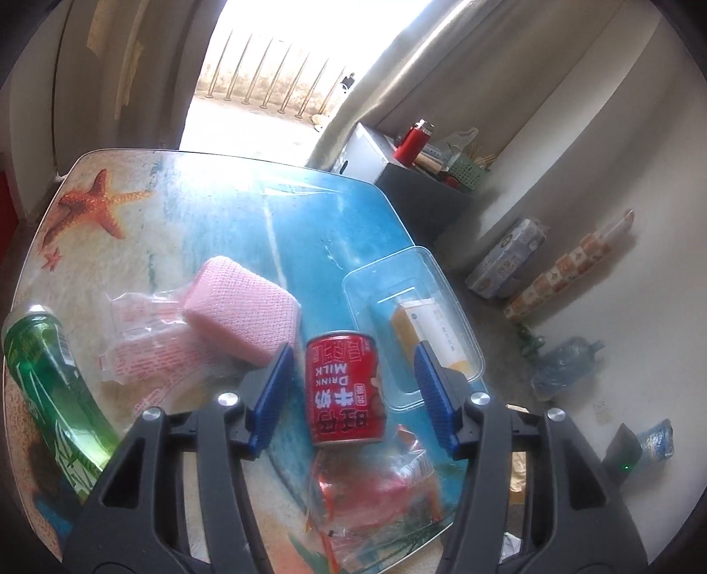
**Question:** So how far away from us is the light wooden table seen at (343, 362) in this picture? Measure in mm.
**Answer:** I'd need a view that shows the light wooden table, and this one doesn't.

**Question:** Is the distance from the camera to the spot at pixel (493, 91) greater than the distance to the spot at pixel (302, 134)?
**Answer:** No.

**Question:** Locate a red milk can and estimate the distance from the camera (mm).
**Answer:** (347, 393), 185 mm

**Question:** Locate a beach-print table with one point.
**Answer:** (177, 212)

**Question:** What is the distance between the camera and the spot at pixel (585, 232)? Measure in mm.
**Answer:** ~1215 mm.

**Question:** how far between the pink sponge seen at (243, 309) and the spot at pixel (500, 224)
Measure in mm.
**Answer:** ~1349 mm.

